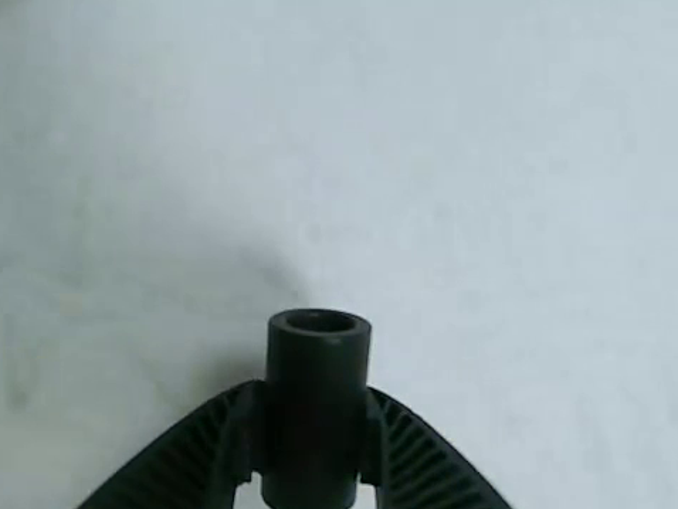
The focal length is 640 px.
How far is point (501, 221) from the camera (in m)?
0.144
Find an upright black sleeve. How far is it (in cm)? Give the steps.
Pixel: (317, 383)
Edges: (263, 409), (367, 420)
Apparent size = sqrt((367 - 263)^2 + (420 - 409)^2) = 105 px
Physical size ≈ 2.1 cm
Distance from the camera = focal length * physical size / apparent size = 640 * 2.1 / 105 = 12.8 cm
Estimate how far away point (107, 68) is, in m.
0.142
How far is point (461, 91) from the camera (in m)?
0.143
